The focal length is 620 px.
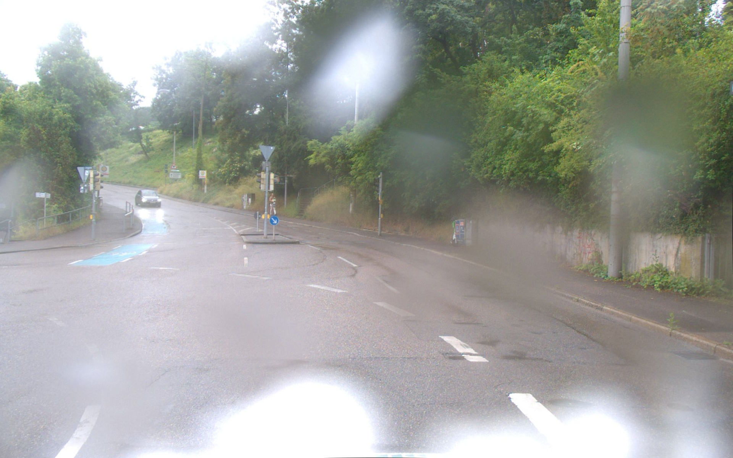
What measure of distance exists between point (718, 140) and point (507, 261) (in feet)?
29.9

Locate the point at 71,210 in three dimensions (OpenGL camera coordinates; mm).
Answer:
(-17255, 821, -35367)

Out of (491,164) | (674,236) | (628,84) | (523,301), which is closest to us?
(523,301)

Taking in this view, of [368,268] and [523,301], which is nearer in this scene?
[523,301]

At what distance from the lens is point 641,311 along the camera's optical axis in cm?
1029

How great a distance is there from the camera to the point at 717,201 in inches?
492

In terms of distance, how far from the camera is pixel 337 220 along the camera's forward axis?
141ft

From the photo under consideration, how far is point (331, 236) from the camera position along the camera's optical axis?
33575 millimetres

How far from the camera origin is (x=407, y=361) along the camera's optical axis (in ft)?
22.5

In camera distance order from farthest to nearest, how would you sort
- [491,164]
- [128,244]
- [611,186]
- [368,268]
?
1. [128,244]
2. [491,164]
3. [368,268]
4. [611,186]

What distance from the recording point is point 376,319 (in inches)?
375

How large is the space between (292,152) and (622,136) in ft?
130

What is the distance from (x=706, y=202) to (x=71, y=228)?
30.2 m

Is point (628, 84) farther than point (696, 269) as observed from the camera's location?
Yes

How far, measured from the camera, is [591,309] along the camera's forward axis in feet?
36.3

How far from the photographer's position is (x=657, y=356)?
7.59 metres

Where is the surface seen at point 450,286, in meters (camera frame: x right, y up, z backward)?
(1.80, -1.33, -14.17)

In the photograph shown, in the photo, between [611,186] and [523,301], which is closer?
[523,301]

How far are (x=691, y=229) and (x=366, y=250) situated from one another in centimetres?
1405

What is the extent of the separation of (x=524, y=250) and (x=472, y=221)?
185 inches

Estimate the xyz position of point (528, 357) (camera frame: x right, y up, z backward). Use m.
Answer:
(1.88, -1.52, -7.45)

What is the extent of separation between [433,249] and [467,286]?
34.8 ft

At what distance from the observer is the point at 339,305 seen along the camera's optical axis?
1073cm
